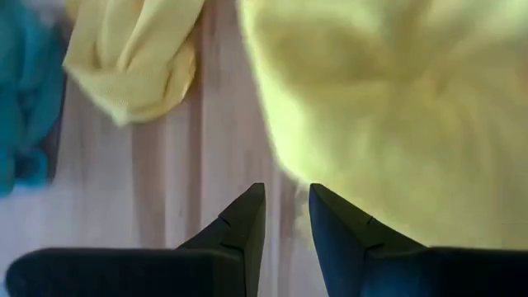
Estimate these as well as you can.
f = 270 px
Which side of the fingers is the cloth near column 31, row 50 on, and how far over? The horizontal offset in the image from the tool tip to the cloth near column 31, row 50 is 26.0cm to the left.
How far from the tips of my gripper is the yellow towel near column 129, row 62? The yellow towel near column 129, row 62 sits 24.1cm from the gripper's fingertips.
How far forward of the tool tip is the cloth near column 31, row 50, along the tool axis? Ignoring sideways offset, the cloth near column 31, row 50 is ahead of the fingertips along the tool axis by 20.4cm.
